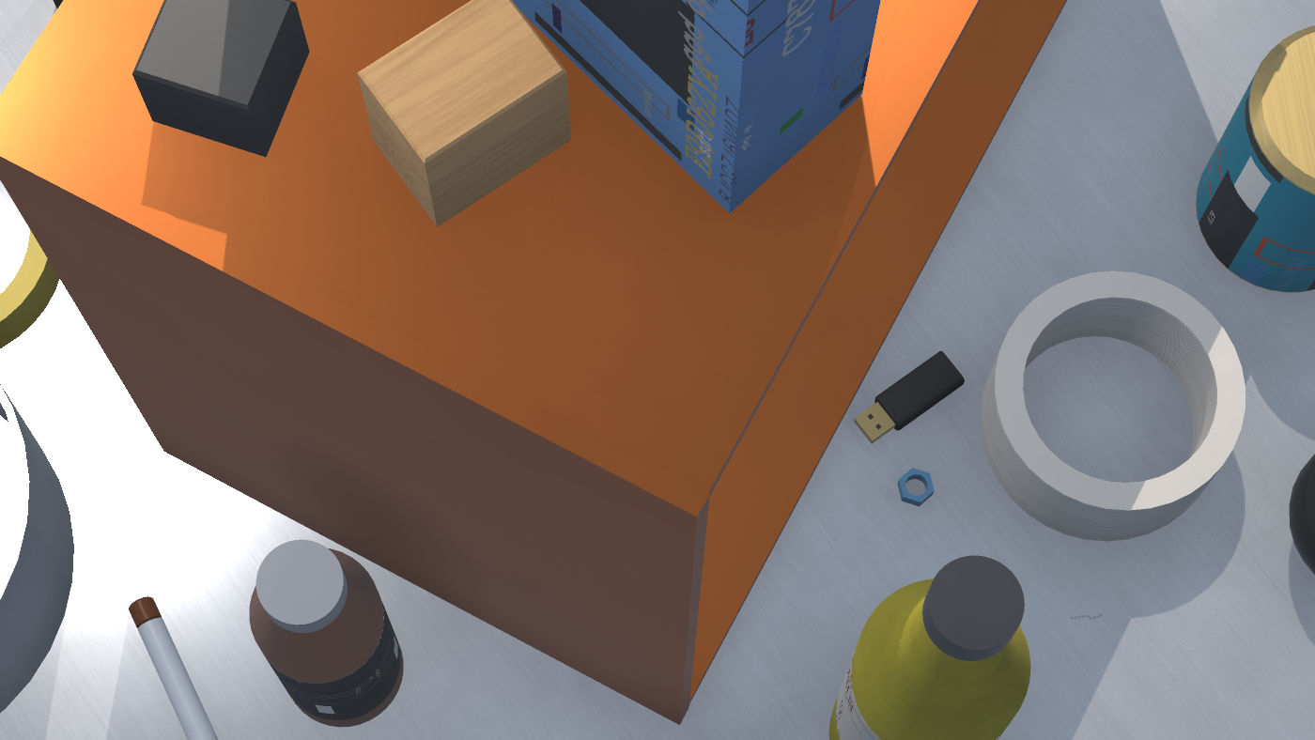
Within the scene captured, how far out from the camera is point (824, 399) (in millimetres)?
1083

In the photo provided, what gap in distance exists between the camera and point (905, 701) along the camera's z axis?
0.893 m

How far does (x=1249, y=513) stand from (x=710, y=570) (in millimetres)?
220

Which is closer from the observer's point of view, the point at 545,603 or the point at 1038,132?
the point at 545,603

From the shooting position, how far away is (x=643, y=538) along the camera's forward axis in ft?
2.625

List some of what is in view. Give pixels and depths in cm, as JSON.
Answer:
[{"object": "bottle", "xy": [326, 633], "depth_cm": 93.2}, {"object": "block", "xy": [467, 105], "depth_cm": 73.0}]

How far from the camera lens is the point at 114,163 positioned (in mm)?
778

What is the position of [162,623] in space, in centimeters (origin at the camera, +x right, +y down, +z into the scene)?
(-19.5, 10.0, 105.2)

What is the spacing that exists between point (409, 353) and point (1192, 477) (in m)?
0.391

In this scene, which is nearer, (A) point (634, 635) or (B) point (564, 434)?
(B) point (564, 434)

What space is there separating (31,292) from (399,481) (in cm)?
25.1

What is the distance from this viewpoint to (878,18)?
79.4 cm

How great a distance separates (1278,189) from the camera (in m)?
1.019

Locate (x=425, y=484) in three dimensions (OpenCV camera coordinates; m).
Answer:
(-0.077, 0.038, 0.886)

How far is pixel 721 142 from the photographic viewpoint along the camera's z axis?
0.732 m

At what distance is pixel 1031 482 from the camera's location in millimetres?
1043

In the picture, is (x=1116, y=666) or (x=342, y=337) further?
(x=1116, y=666)

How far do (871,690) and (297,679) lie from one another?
0.689 feet
